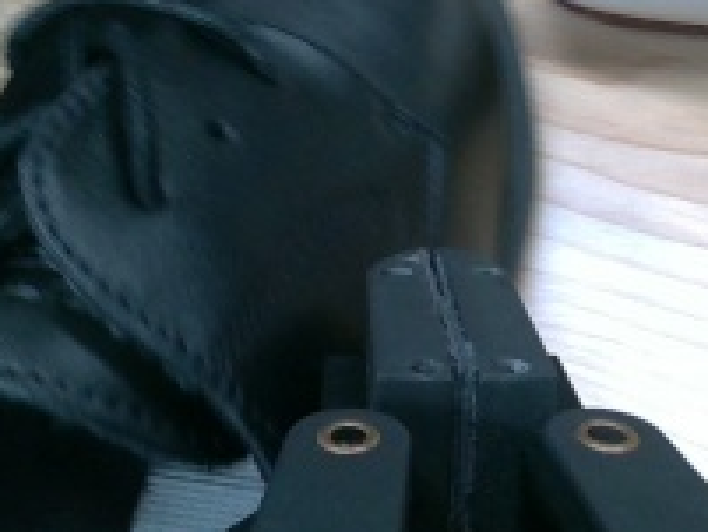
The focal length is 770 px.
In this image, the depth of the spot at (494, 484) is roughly 8.0cm.
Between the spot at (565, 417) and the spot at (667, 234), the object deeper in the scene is the spot at (667, 234).
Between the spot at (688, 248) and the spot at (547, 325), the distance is 3.6cm.
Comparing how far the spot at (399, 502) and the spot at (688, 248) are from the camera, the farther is the spot at (688, 248).
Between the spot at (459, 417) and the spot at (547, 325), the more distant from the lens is the spot at (547, 325).
